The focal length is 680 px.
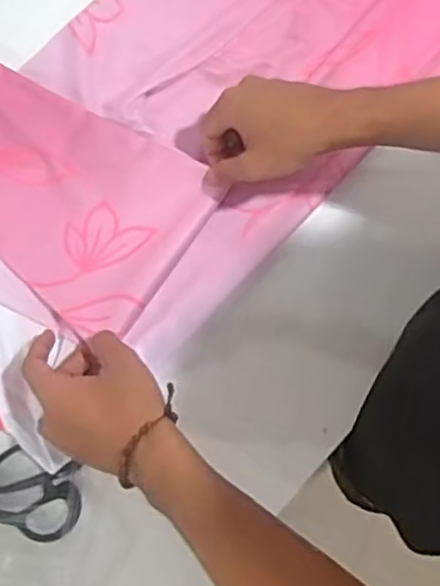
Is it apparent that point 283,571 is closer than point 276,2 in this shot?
Yes

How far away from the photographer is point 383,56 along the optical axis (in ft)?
1.991

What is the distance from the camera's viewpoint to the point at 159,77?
1.950 feet

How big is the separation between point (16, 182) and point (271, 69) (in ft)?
0.828

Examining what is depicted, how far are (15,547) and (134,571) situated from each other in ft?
0.316

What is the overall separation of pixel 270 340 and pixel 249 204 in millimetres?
120

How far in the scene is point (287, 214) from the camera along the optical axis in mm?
593

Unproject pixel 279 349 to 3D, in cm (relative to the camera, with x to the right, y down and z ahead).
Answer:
(5.0, 4.5, 59.3)

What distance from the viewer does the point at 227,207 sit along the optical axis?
0.596 meters

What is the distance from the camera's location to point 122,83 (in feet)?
1.951

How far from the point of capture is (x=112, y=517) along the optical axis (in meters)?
0.586

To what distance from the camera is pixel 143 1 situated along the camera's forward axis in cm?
60.1

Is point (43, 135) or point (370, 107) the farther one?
point (43, 135)

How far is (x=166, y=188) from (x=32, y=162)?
0.410 feet

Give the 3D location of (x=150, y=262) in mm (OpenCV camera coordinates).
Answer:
(-59, -27, 568)

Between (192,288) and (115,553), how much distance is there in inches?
8.77

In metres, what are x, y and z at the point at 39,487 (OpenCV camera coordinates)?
(-0.147, 0.155, 0.573)

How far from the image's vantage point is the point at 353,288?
597mm

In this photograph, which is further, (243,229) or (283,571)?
(243,229)

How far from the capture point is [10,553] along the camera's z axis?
0.566 m

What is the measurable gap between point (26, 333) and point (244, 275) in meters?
0.192
